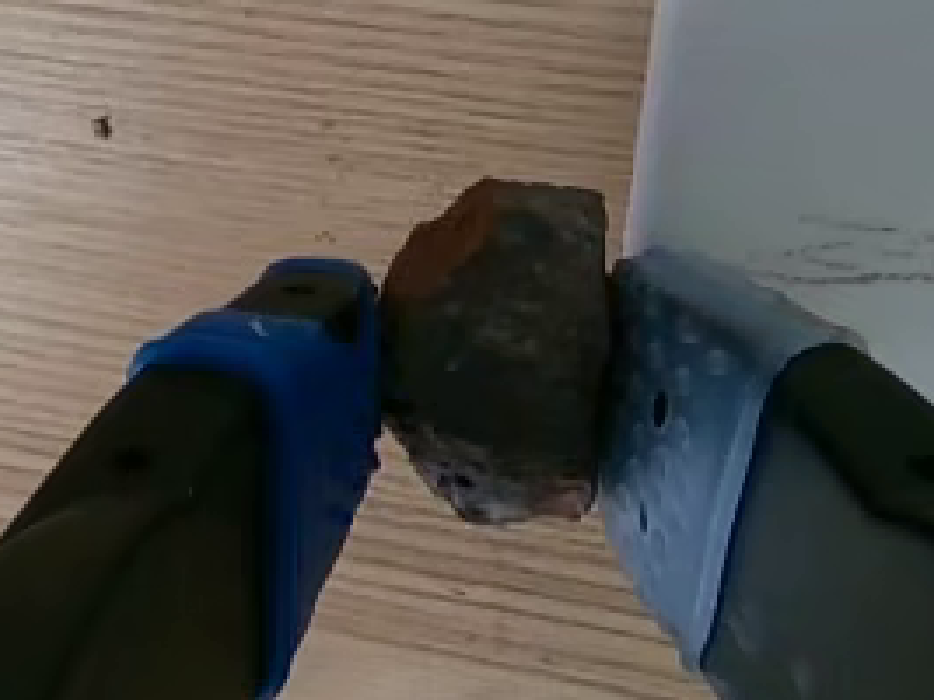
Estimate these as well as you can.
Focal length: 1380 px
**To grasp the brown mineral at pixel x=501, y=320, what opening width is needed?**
2 centimeters.

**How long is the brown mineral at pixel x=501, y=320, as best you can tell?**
3 centimeters.

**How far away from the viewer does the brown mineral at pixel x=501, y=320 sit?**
12 centimeters.

